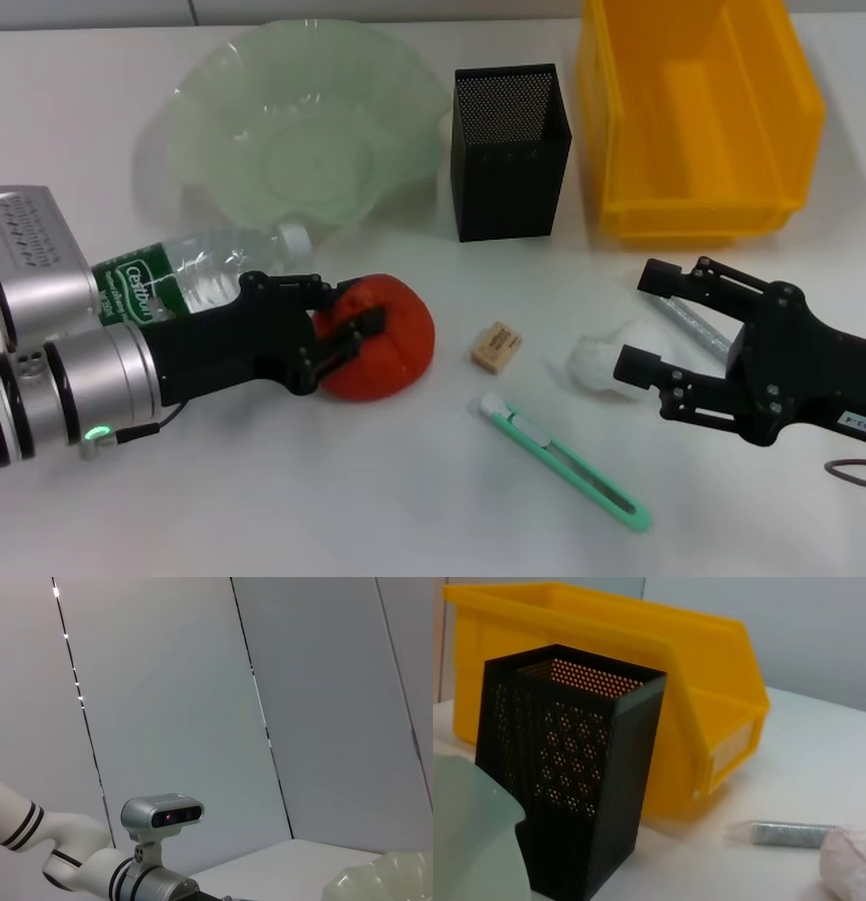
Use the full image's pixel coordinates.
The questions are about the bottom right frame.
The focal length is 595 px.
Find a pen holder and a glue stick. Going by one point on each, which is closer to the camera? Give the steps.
Pen holder: at (572, 783), depth ~ 27.8 cm
Glue stick: at (792, 833), depth ~ 38.0 cm
Compare the depths: 27.8 < 38.0
Closer: pen holder
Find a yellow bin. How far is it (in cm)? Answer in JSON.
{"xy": [674, 705], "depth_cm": 35.4}
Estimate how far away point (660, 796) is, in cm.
37.6
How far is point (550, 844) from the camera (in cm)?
29.0
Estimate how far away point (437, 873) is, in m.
0.271
